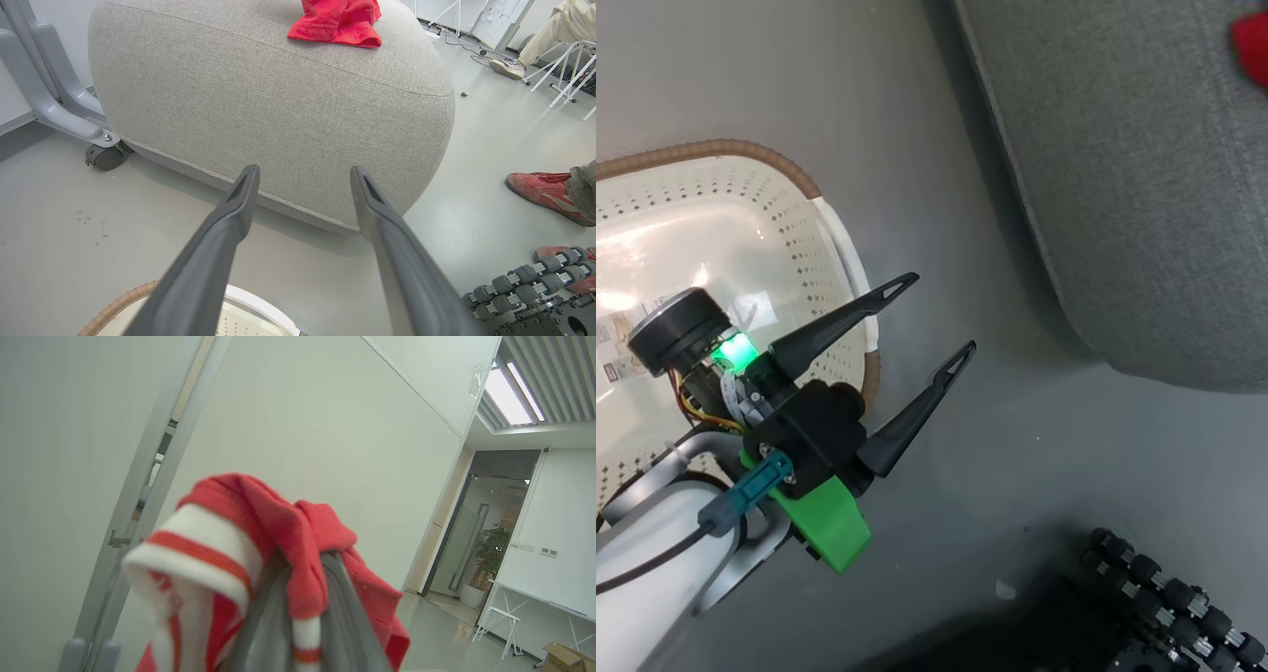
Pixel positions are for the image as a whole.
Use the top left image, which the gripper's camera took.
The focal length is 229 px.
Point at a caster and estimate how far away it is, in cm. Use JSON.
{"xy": [104, 156], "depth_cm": 45.2}
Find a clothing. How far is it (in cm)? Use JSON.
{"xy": [337, 24], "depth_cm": 25.2}
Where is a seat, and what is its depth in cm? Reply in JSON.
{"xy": [260, 94], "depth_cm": 26.6}
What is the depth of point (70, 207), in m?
0.395
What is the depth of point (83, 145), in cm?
49.5
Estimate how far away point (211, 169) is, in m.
0.366
